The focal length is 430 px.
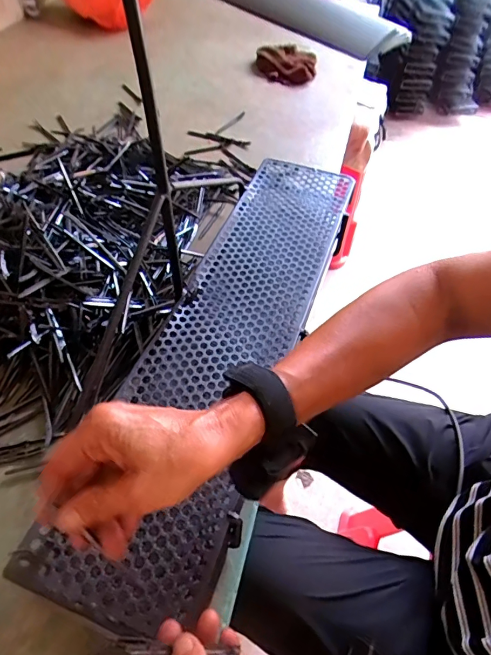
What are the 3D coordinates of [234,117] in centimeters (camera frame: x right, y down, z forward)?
(-2.0, -40.4, 81.9)

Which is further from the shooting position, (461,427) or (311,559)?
(461,427)

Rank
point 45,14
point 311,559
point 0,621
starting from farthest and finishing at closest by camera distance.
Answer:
1. point 45,14
2. point 311,559
3. point 0,621

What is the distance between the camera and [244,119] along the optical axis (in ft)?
2.697

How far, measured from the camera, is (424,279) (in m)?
0.331

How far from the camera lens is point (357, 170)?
1118 mm

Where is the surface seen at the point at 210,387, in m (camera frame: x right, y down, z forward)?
(-0.034, 0.058, 0.416)

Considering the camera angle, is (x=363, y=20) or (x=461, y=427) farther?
(x=363, y=20)

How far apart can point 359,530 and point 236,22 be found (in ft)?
3.768

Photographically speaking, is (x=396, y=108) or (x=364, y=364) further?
(x=396, y=108)

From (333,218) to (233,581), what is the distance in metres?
0.442

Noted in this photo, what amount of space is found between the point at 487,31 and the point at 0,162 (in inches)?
73.75

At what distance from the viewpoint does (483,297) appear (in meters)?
0.303

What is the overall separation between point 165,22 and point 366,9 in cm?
49.6

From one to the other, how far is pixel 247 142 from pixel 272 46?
27.9 cm

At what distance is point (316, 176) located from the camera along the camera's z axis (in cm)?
61.9

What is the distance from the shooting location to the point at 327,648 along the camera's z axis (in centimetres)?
40.0

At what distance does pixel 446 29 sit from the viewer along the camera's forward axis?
1.399 m

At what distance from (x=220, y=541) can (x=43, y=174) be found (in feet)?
1.833

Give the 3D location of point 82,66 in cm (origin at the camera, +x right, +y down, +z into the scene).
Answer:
(-35.1, -56.1, 91.7)

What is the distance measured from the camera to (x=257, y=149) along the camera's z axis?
77.4cm

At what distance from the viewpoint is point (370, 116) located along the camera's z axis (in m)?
1.049

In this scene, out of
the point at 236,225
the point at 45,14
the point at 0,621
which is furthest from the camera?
the point at 45,14
